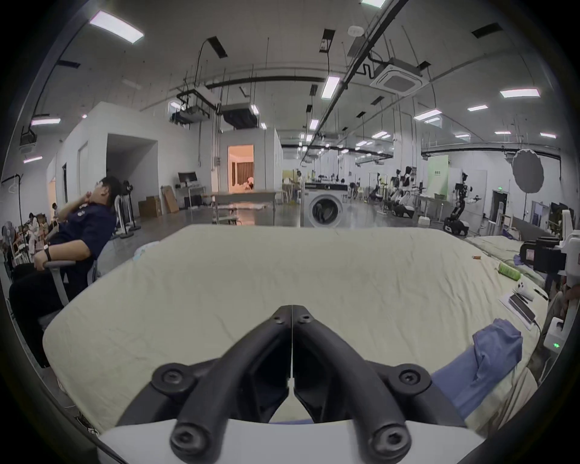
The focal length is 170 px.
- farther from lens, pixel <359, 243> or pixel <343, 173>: pixel <343, 173>
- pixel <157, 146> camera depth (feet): 11.9
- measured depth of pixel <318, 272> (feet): 1.8
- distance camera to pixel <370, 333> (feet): 1.0
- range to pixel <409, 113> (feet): 16.2
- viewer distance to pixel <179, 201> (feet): 16.5
